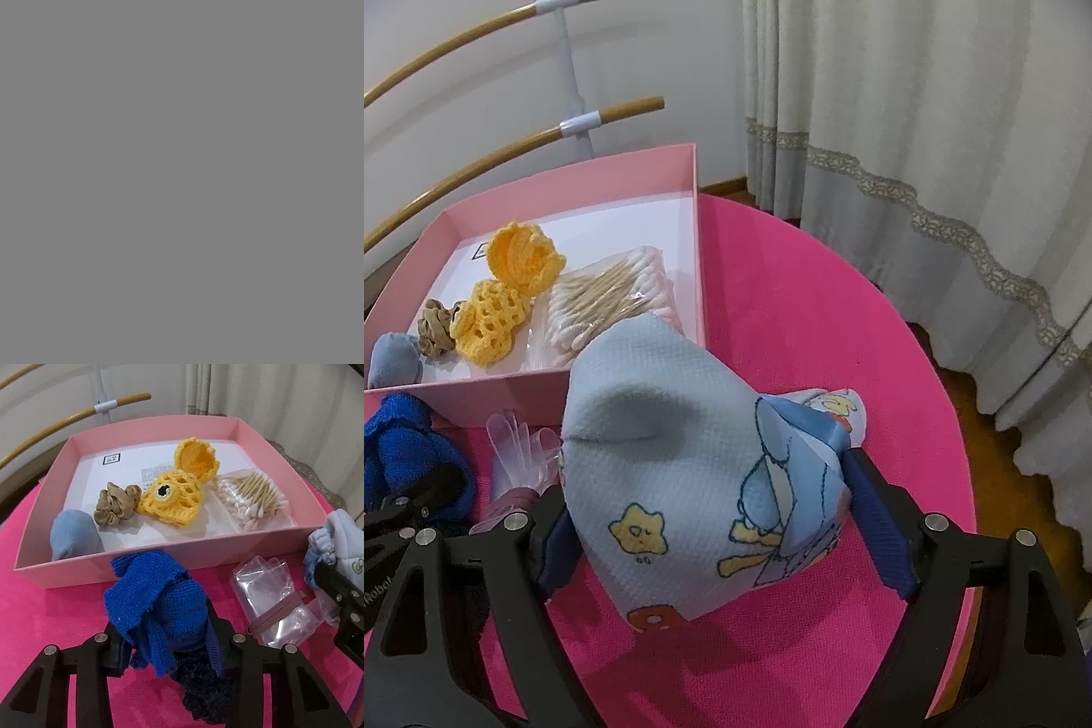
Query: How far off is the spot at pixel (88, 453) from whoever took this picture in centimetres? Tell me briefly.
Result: The spot at pixel (88, 453) lies at roughly 26.4cm from the camera.
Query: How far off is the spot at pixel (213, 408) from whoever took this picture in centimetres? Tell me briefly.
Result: The spot at pixel (213, 408) lies at roughly 92.0cm from the camera.
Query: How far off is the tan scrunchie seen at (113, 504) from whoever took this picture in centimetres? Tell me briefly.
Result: The tan scrunchie seen at (113, 504) lies at roughly 17.7cm from the camera.
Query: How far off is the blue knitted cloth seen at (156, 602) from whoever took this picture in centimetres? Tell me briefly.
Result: The blue knitted cloth seen at (156, 602) lies at roughly 8.2cm from the camera.
